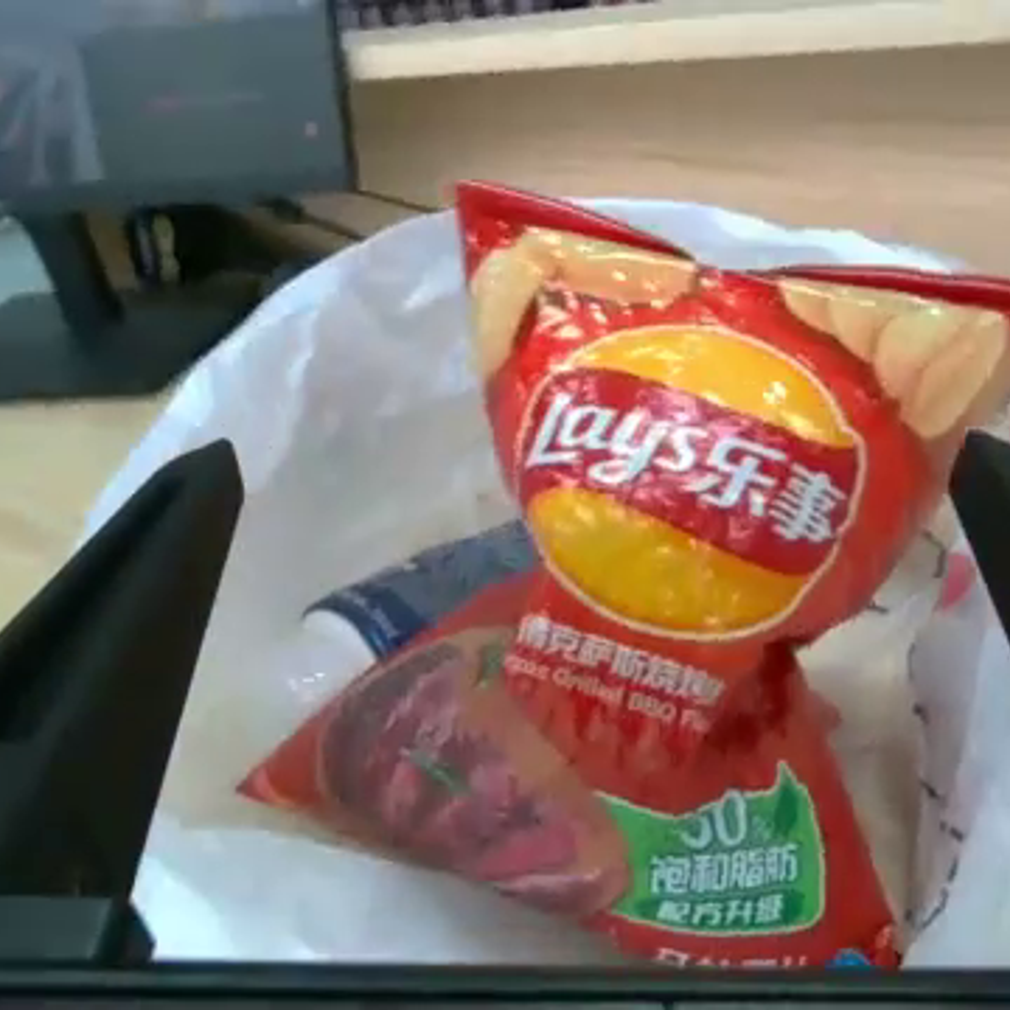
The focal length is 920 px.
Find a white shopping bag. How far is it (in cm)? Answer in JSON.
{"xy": [335, 391], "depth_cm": 25.8}
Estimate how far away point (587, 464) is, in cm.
18.2
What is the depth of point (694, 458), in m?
0.18
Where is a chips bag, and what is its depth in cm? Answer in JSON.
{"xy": [573, 753], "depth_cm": 17.1}
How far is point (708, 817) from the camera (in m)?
0.18
